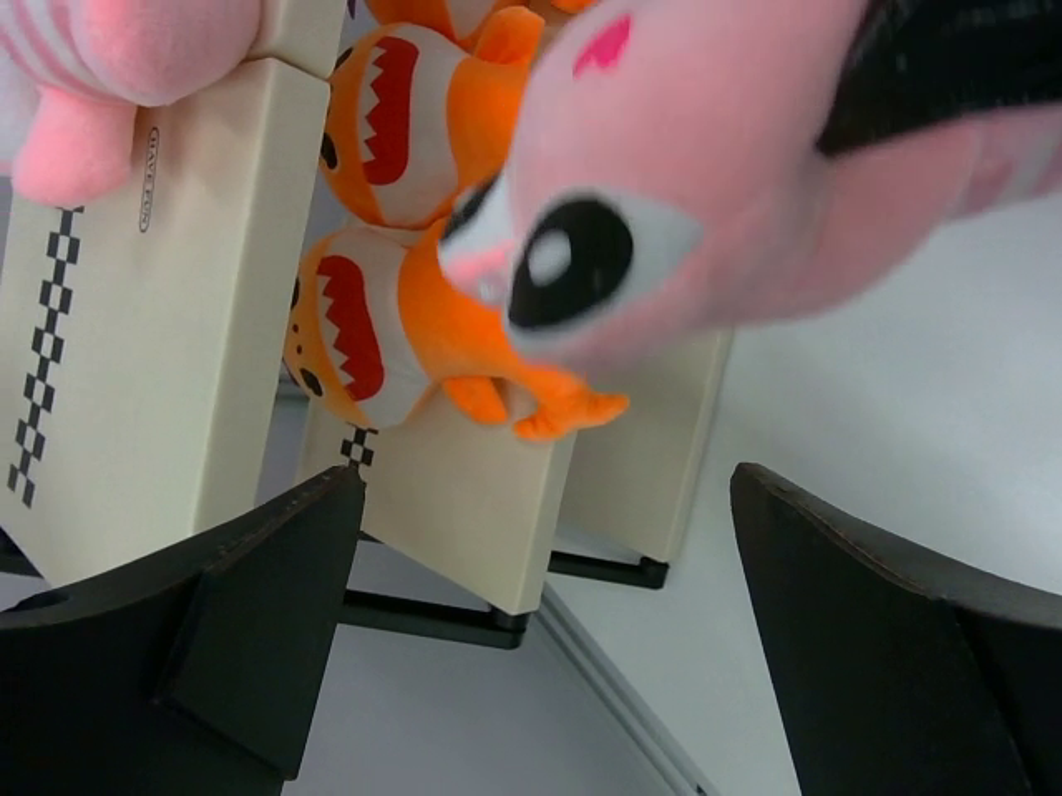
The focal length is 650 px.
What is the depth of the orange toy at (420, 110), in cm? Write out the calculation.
Physical span: about 11.2 cm
Endpoints: (386, 226), (442, 36)
Span in pixels = sqrt((442 - 386)^2 + (226 - 36)^2) = 198 px
Depth = focal length * physical span / span in pixels = 650 * 11.2 / 198 = 36.8 cm
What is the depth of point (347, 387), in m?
0.378
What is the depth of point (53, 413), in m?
0.307
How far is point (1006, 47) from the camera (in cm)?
9.3
